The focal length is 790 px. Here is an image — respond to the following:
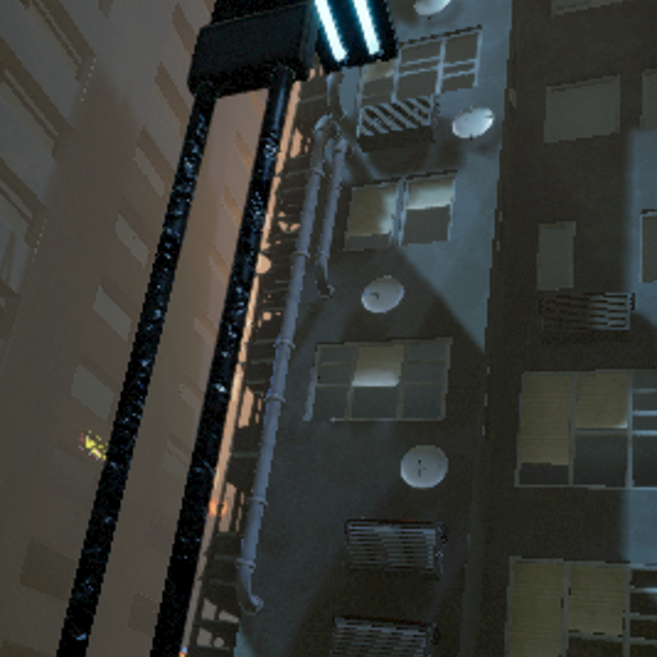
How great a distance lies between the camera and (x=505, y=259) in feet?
45.4

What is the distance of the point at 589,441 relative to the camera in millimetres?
12036

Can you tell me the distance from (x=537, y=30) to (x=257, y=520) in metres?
11.1

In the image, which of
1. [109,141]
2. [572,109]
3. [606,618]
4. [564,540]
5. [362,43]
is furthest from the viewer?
[109,141]

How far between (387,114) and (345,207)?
1788mm

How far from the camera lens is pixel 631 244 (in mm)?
13453

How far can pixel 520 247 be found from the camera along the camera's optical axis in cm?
1406

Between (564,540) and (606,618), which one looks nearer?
(606,618)

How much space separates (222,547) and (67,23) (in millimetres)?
19290

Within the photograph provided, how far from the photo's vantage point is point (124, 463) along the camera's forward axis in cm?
241

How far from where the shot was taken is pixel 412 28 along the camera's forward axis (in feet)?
50.5

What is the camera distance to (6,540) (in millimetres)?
20236

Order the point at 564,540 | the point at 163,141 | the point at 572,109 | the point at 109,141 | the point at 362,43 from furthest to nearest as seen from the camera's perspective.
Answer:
1. the point at 163,141
2. the point at 109,141
3. the point at 572,109
4. the point at 564,540
5. the point at 362,43

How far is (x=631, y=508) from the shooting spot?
11.2 meters

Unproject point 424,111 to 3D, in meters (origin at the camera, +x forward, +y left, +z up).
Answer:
(13.74, -1.44, 3.29)

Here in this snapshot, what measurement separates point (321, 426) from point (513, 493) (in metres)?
3.01

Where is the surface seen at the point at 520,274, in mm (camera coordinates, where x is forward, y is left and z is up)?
(13779, -3077, 739)

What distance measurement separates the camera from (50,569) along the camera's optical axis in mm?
22704

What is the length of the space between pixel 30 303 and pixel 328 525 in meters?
14.8

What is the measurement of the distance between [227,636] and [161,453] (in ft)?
56.3

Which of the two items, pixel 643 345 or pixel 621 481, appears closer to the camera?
pixel 621 481

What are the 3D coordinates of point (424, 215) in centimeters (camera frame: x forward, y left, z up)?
(1328, -144, 165)

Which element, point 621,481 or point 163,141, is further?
point 163,141
